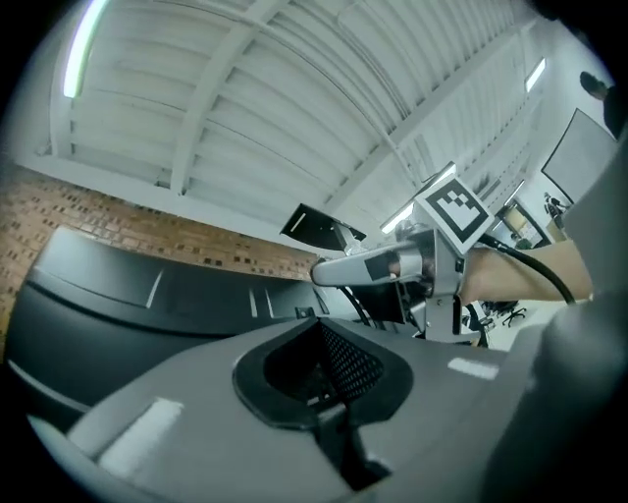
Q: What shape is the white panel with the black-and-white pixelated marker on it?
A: Square
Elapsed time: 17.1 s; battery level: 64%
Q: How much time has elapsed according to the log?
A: The elapsed time is 17.1 s.
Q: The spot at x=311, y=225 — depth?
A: 37.5cm
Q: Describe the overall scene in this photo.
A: A wide fisheye view shows an indoor room with a white beamed ceiling, bright lights and a brick wall. In the foreground is a grey surface with a dark mesh-lined opening, and beyond it a forearm extends beside a metallic device bearing a black-and-white marker. Dark furniture-like shapes and a screen-like panel are also in view.
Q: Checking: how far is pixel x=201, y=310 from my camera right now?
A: 17.0cm
